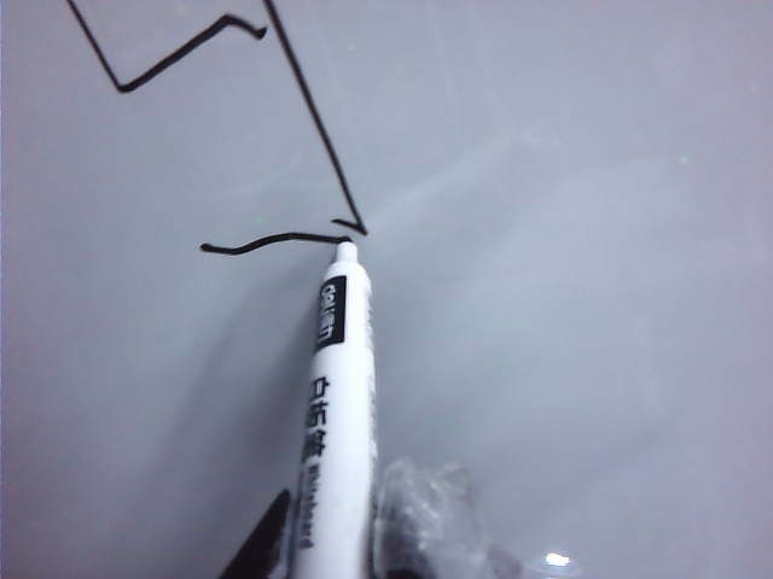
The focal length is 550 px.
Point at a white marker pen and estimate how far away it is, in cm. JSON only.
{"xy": [333, 515], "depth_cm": 8.7}
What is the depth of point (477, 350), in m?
0.18
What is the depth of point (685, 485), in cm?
19.2
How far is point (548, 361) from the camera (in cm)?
17.9
